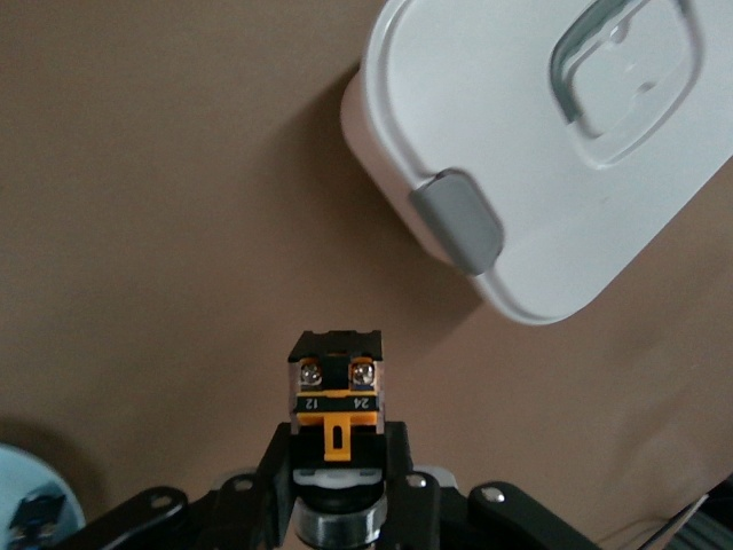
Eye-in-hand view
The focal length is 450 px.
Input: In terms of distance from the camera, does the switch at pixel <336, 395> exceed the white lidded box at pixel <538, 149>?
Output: Nope.
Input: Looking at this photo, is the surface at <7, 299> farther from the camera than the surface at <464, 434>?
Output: Nope.
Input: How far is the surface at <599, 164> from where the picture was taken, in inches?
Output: 11.2 inches.
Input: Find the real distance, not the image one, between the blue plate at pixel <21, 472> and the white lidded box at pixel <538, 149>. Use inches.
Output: 17.1 inches.
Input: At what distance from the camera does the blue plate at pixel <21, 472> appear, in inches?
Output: 13.2 inches.
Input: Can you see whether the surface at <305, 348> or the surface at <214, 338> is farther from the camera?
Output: The surface at <214, 338>.
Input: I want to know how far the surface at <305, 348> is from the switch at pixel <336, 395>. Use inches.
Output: 0.8 inches.
